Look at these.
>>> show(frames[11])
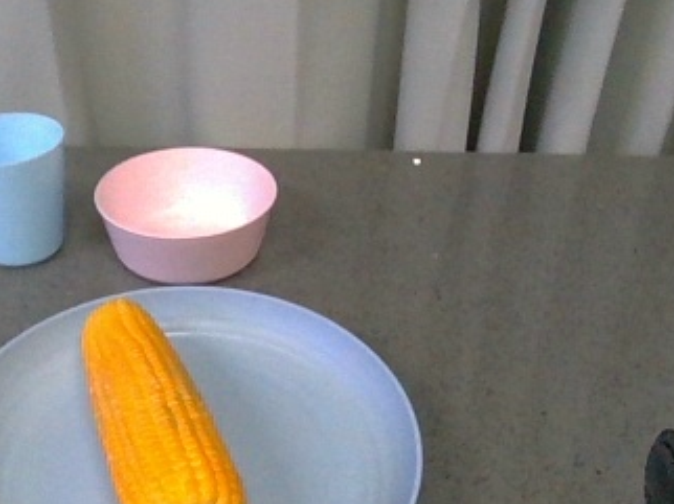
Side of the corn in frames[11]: left.
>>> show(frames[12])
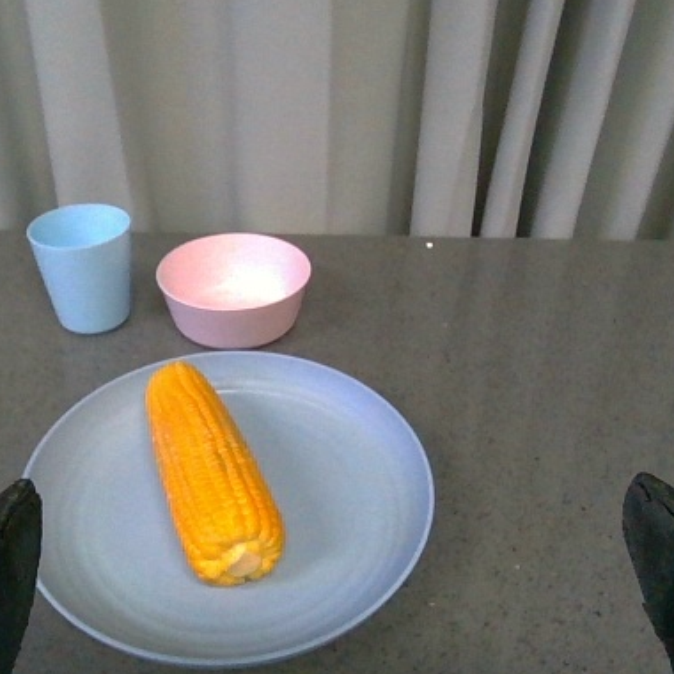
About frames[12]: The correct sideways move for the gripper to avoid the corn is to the right.
